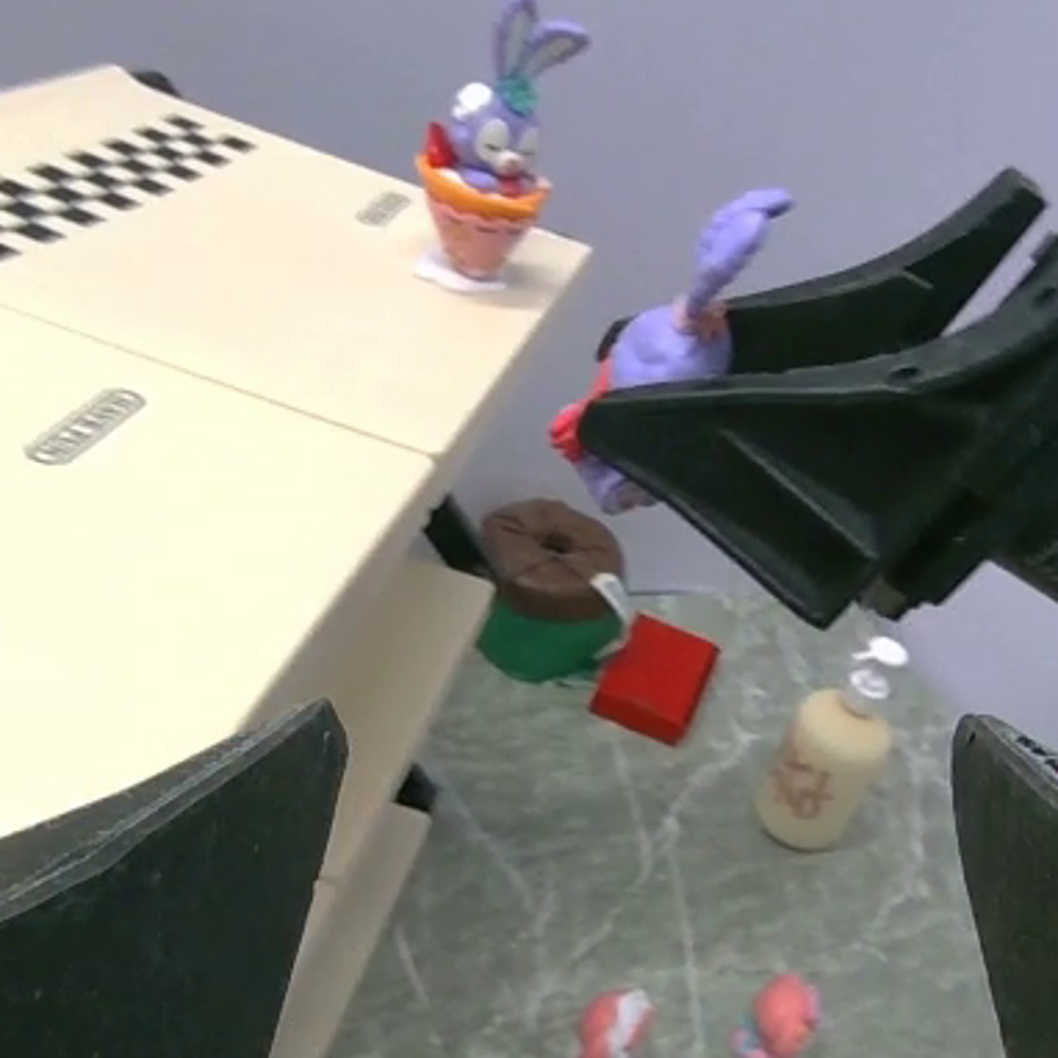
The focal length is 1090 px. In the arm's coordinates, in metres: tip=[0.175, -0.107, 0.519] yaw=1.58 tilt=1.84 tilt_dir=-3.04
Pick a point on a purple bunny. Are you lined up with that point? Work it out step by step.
Purple bunny: pixel (488, 128)
Going straight down, the gripper lands at: (500, 1050)
Error right in the image ~ -0.073 m
Error up in the image ~ 0.315 m
Image right, in the arm's axes = (cos(yaw), sin(yaw)) = (cos(1.58), sin(1.58)) = (-0.009, 1.000)
Image up, in the arm's axes = (-sin(yaw), cos(yaw)) = (-1.000, -0.009)
Move = error right * image right + error up * image up = -0.073 * (-0.009, 1.000) + 0.315 * (-1.000, -0.009) = (-0.314, -0.076) m
Target = tip + move = (0.175, -0.107) + (-0.314, -0.076) = (-0.139, -0.183) m
Distance to move = sqrt((-0.314)**2 + (-0.076)**2) = 0.323 m
Lined up (within 0.02 m)? 0.323 >= 0.02, so no
